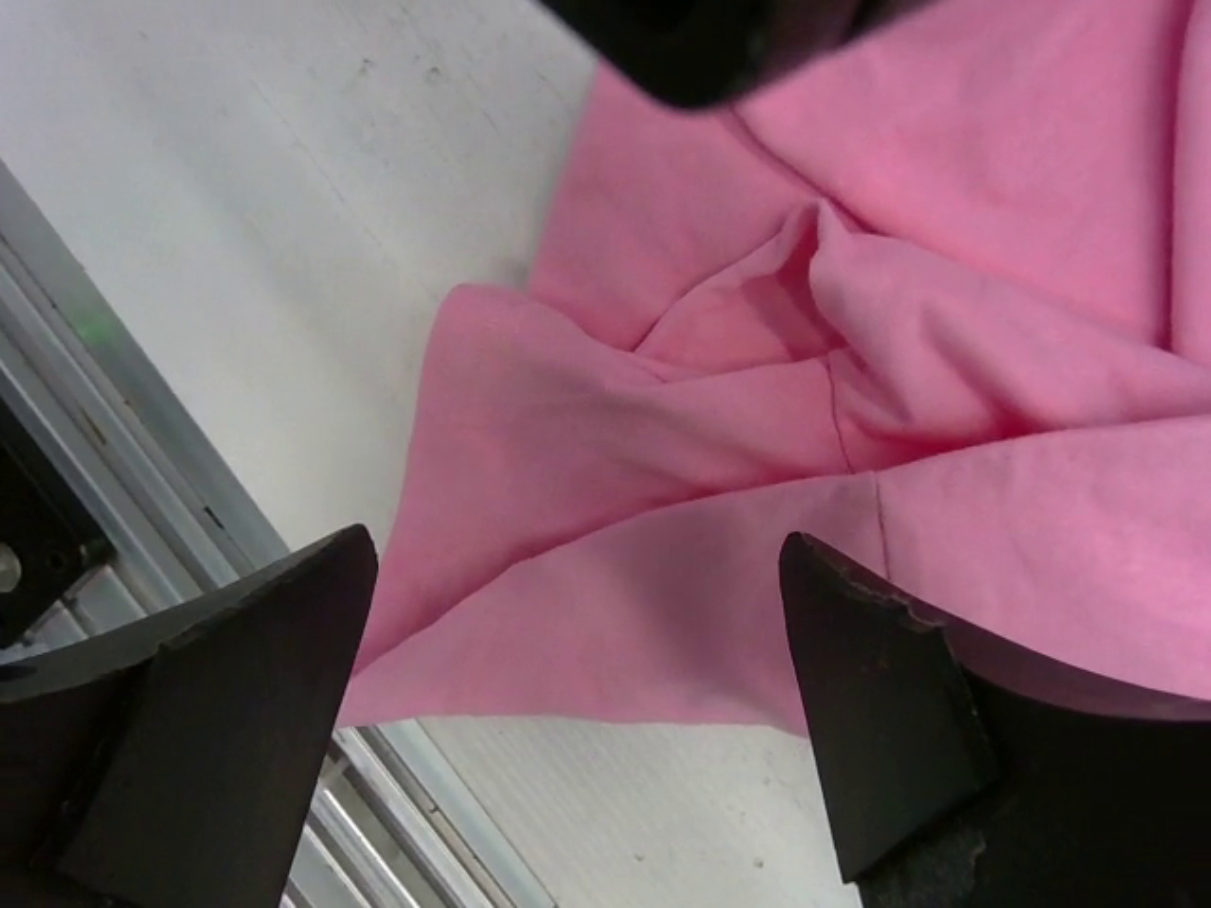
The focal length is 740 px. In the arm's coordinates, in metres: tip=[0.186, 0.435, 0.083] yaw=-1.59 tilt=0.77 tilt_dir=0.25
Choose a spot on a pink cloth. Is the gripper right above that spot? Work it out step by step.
Pink cloth: at (880, 307)
Where the gripper would land: (631, 497)
Error right in the image ≈ 0.059 m
Error up in the image ≈ 0.049 m
Image right, in the arm's axes = (cos(yaw), sin(yaw)) = (cos(-1.59), sin(-1.59)) = (-0.019, -1.000)
Image up, in the arm's axes = (-sin(yaw), cos(yaw)) = (1.000, -0.019)
Move = error right × image right + error up × image up = 0.059 × (-0.019, -1.000) + 0.049 × (1.000, -0.019) = (0.048, -0.060) m
Goal = tip + move = (0.186, 0.435) + (0.048, -0.060) = (0.234, 0.375) m
Length of the move = √(0.048² + (-0.060)²) = 0.077 m
Lined up (within 0.02 m)? 0.077 ≥ 0.02, so no
